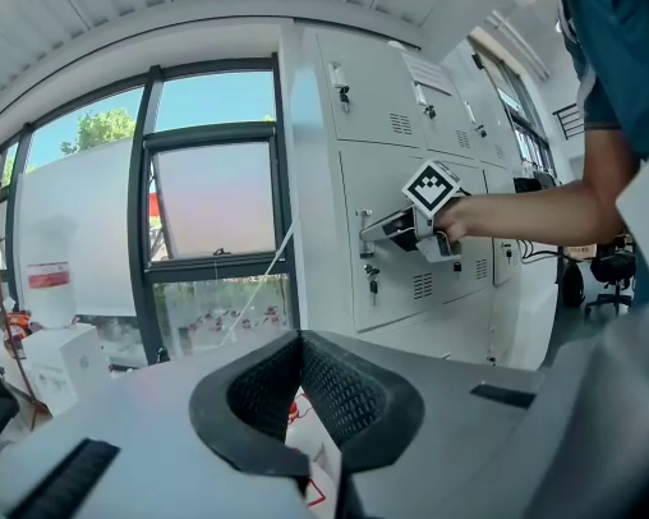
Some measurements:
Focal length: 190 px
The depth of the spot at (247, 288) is one hundred twenty-two centimetres.
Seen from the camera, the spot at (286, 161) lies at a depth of one hundred five centimetres.
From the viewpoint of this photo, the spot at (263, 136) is one hundred five centimetres away.
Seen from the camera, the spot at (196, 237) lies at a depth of one hundred ten centimetres.
